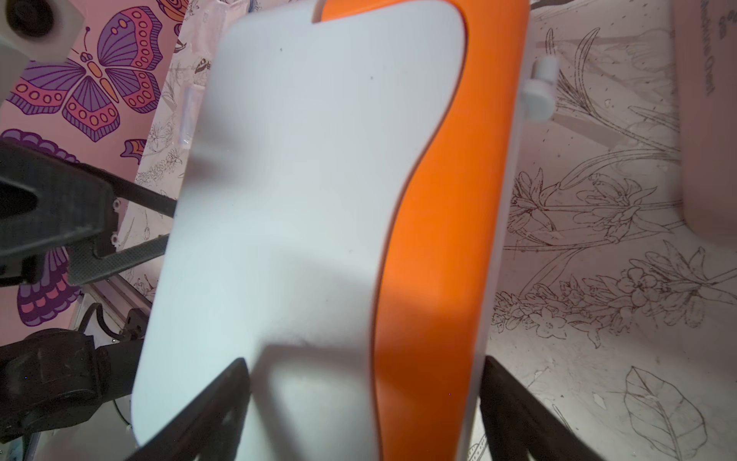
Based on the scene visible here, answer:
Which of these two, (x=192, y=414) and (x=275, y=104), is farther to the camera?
(x=275, y=104)

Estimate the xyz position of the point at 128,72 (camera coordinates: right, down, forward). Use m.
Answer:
(-0.459, -0.281, 0.508)

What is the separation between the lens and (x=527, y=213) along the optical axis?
7.90 inches

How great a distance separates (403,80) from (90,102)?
0.666 meters

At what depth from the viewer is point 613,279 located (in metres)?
0.173

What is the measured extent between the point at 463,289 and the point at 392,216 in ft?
0.092

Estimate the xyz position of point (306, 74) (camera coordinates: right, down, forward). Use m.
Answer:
(-0.022, -0.057, 0.104)

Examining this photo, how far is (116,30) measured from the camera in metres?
0.483

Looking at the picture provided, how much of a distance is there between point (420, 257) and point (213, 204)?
0.311 ft

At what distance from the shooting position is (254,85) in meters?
0.119

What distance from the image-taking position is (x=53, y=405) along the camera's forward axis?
260 millimetres

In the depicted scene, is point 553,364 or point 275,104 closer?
point 275,104

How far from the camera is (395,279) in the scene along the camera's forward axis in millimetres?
76

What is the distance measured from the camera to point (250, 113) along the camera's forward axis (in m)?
0.116

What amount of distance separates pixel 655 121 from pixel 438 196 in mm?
212

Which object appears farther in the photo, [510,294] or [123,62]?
[123,62]

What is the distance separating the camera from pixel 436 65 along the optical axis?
0.081m

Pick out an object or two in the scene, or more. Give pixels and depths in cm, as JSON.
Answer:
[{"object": "orange handle", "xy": [446, 200], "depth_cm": 7.5}]
